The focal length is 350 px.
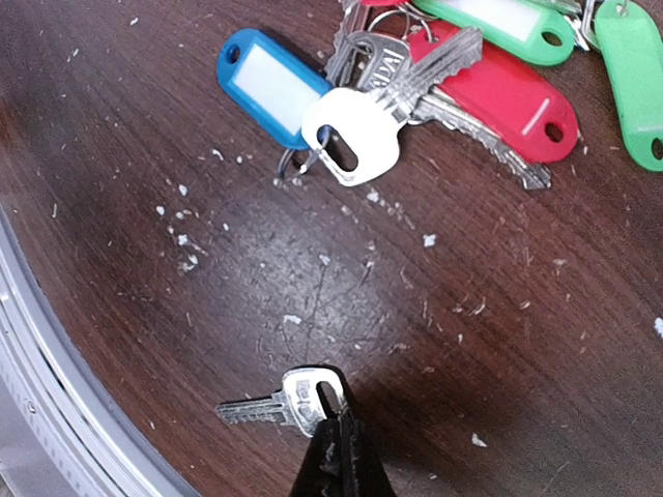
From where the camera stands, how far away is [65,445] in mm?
168

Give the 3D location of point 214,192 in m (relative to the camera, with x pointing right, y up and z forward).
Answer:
(-0.038, 0.017, 0.107)

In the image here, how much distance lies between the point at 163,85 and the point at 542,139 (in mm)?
125

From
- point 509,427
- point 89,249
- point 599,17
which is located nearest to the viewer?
point 599,17

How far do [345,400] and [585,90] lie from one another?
11.2 centimetres

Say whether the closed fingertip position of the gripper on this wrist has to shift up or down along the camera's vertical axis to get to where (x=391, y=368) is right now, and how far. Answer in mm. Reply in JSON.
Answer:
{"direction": "up", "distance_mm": 20}

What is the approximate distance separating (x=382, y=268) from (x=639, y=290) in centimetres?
7.4

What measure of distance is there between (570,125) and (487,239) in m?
0.037

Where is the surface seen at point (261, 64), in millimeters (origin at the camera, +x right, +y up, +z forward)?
(-22, 53, 92)

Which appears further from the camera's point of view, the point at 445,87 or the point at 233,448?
the point at 233,448

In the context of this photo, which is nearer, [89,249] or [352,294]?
[352,294]

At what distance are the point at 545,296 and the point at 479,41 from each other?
6.6cm

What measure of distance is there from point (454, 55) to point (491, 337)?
72 mm

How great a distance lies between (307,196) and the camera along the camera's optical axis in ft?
0.319

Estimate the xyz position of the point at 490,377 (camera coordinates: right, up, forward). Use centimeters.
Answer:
(4.3, -3.6, 8.6)

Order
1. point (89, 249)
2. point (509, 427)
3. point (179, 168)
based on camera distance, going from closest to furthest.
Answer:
point (509, 427) < point (179, 168) < point (89, 249)

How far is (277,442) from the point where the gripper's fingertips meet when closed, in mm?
32

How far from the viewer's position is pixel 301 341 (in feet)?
0.336

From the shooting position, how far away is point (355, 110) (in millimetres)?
83

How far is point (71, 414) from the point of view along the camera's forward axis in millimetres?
160

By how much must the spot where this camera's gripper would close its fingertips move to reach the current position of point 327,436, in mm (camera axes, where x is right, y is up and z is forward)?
(-4, 7, -12)

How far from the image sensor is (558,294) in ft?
0.259

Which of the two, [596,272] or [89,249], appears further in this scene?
[89,249]

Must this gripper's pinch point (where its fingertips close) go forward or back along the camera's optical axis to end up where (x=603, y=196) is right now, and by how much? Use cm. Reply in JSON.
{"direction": "back", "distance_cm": 1.9}

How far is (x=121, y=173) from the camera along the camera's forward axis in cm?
12.1

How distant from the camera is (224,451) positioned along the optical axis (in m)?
0.119

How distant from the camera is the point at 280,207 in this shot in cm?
10.0
